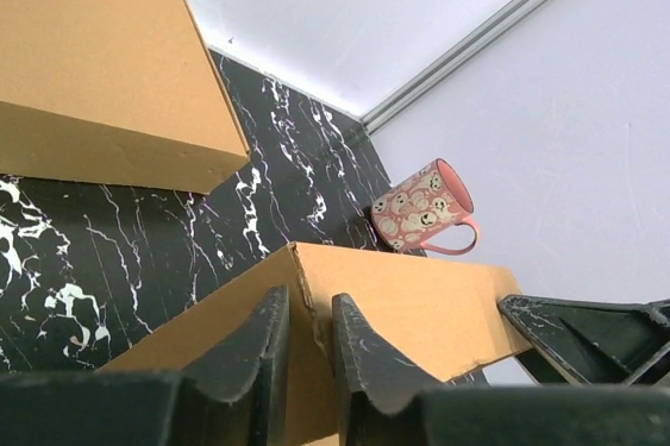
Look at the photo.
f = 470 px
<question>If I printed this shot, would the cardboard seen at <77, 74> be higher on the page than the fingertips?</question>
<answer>yes</answer>
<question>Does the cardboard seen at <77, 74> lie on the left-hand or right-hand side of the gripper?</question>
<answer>left</answer>
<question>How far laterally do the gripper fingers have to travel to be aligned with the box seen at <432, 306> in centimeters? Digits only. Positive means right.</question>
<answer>+5.4</answer>
